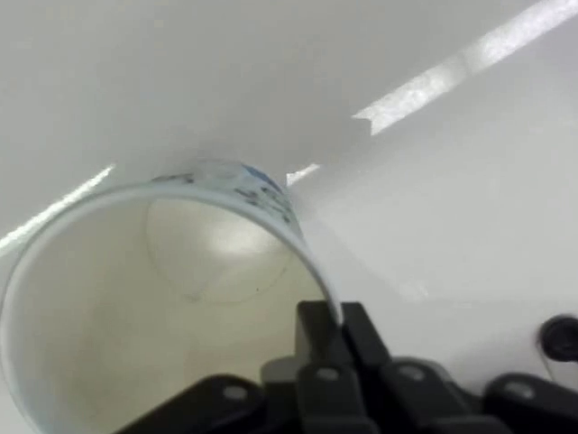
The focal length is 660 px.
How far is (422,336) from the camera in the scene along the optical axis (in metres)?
0.318

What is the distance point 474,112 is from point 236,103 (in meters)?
0.099

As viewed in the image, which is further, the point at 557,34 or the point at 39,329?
the point at 557,34

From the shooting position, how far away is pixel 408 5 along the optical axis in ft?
0.904

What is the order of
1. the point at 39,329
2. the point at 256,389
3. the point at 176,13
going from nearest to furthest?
the point at 256,389, the point at 39,329, the point at 176,13

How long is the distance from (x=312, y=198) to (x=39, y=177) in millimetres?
122

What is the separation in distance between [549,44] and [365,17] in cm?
7.4

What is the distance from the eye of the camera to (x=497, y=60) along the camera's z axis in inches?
11.14

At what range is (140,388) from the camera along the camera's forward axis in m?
0.205

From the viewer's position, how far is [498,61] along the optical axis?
283 mm

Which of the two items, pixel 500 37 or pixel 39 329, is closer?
pixel 39 329

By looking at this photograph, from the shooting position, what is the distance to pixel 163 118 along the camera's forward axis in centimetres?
28.3

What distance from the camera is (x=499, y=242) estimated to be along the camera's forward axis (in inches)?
12.03

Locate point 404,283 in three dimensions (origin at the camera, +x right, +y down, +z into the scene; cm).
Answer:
(5.2, 3.1, 31.0)

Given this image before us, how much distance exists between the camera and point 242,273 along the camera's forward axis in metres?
0.281

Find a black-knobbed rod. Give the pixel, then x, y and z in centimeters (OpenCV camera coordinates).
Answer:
(566, 337), at (12.7, 5.7, 31.9)

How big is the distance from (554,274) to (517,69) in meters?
0.094

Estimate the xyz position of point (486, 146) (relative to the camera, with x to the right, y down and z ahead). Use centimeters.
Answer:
(8.2, -2.9, 29.3)
